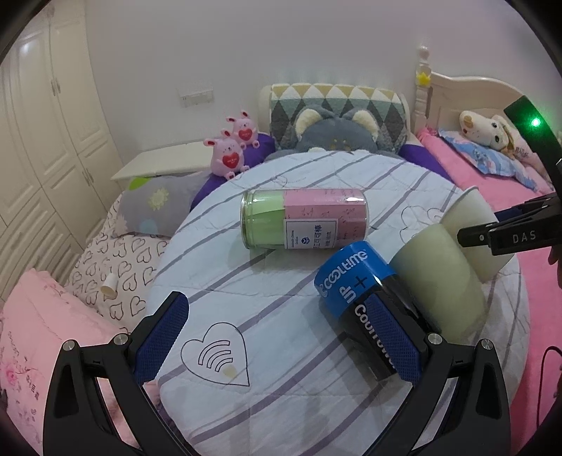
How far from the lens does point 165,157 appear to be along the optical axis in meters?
1.208

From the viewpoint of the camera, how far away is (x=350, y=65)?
2.670ft

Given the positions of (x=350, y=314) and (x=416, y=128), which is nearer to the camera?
(x=350, y=314)

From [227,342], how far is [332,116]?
902mm

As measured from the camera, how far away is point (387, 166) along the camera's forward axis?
0.381 meters

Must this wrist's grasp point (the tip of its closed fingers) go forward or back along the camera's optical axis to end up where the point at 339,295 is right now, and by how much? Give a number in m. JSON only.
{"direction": "forward", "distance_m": 0.026}

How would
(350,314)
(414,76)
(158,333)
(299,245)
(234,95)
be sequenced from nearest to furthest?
(158,333) < (350,314) < (299,245) < (414,76) < (234,95)

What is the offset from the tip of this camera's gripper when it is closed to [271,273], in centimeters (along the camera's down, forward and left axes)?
(1.2, 10.0, 0.4)

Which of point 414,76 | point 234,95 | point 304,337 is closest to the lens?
point 304,337

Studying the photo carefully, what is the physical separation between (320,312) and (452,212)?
171 millimetres

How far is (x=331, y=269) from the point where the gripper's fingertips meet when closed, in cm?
5.8

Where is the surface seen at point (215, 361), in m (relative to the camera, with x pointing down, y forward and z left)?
(0.116, 0.163, 0.054)

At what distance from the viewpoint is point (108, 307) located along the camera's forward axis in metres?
0.654

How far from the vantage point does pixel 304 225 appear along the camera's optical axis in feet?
0.698

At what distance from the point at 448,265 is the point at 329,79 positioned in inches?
44.24

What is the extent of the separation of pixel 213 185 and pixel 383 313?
698 mm

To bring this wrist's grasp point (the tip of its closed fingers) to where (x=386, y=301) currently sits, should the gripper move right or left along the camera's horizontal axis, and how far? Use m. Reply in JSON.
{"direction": "right", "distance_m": 0.054}

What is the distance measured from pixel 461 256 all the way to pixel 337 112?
2.957ft

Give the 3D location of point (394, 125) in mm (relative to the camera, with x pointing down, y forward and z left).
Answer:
(-489, 814, -550)

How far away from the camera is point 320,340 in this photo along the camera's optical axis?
0.565ft

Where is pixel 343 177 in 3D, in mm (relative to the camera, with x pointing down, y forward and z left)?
(-93, 358, -118)

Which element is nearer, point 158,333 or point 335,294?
point 158,333

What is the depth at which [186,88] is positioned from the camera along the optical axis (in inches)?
40.93

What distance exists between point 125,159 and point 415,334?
6.862ft

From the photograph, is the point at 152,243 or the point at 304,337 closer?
the point at 304,337

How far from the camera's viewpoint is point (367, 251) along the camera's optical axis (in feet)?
0.545

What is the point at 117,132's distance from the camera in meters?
1.309
